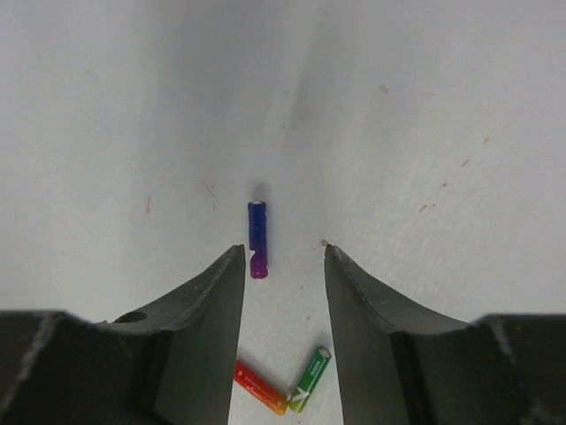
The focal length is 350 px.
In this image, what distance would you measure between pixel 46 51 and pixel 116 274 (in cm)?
13.3

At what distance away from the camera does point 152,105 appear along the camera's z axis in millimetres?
190

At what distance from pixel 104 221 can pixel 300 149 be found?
0.125 meters

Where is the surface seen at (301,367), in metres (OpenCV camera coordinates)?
(0.009, 0.094, 0.212)

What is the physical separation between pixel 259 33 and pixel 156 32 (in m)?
0.056

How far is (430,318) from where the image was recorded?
7.5 cm

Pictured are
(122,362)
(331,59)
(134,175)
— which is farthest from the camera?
(134,175)

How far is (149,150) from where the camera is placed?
19.5 cm

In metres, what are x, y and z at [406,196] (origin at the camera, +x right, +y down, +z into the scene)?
(0.064, -0.010, 0.185)

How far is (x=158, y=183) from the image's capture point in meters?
0.199

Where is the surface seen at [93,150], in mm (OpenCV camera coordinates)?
(-112, -37, 199)

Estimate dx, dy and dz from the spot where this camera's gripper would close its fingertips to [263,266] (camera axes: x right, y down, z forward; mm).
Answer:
(-12, 12, 45)

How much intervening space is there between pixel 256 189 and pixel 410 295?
0.106 metres

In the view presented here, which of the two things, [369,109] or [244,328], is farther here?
[244,328]

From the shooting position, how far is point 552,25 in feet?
0.534

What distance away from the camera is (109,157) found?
199 mm

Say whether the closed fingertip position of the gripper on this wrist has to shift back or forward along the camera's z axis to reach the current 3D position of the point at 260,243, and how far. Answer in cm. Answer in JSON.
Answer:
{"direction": "forward", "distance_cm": 4.1}

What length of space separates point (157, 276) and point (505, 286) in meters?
0.201

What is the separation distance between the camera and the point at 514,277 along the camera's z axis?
18.8 cm

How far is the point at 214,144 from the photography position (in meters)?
0.191

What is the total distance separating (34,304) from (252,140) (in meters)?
0.181

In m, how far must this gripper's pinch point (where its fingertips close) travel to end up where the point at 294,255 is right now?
0.050

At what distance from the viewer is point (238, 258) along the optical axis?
0.431 feet

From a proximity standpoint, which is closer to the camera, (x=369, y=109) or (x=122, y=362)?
(x=122, y=362)

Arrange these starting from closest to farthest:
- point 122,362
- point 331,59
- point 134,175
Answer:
point 122,362 → point 331,59 → point 134,175

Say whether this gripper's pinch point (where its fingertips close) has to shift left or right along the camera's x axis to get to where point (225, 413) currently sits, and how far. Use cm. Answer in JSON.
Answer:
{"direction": "left", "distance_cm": 1.7}

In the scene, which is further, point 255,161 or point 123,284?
point 123,284
